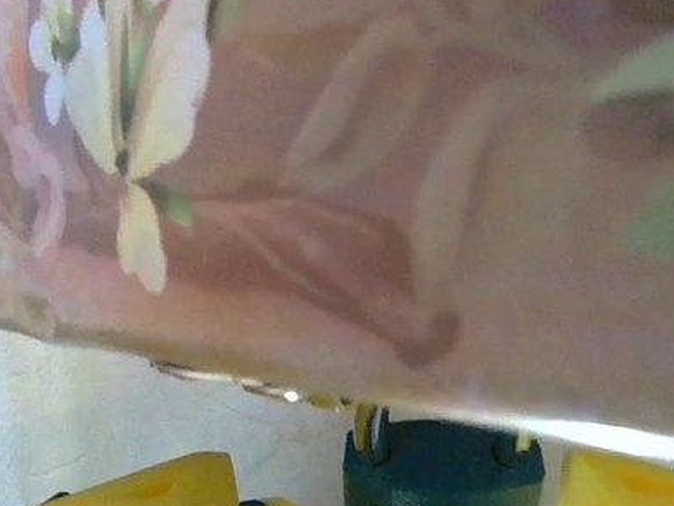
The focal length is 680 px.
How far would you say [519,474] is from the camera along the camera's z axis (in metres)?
0.084

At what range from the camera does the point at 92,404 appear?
299 mm

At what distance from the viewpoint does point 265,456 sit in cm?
20.1

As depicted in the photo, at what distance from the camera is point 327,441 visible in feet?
0.583

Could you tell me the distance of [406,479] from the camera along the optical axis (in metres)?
0.085

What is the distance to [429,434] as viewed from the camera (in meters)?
0.088

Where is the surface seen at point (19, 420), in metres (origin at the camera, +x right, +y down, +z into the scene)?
(-0.170, 0.090, 0.379)

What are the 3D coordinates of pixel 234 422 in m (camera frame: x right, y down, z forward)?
(-0.031, 0.052, 0.212)

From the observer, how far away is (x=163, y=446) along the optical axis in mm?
250

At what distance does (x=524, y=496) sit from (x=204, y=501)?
39 mm

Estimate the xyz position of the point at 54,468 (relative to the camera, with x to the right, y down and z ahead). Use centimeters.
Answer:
(-13.7, 10.5, 34.4)

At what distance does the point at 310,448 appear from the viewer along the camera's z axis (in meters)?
0.183

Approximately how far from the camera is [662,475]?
7.7 centimetres
